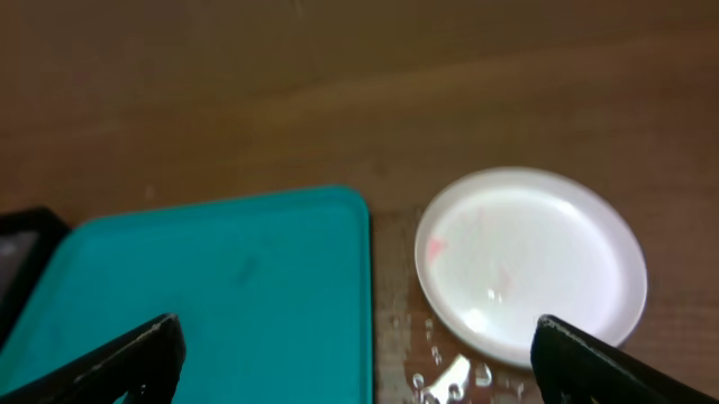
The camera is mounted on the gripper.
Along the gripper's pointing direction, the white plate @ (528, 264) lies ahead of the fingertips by 21.1 cm.
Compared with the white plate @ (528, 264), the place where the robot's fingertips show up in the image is lower.
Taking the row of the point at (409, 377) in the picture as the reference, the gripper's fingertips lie above it.
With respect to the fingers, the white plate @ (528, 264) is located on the right.
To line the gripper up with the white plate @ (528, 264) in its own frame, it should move 15.8 cm right and 12.2 cm down.
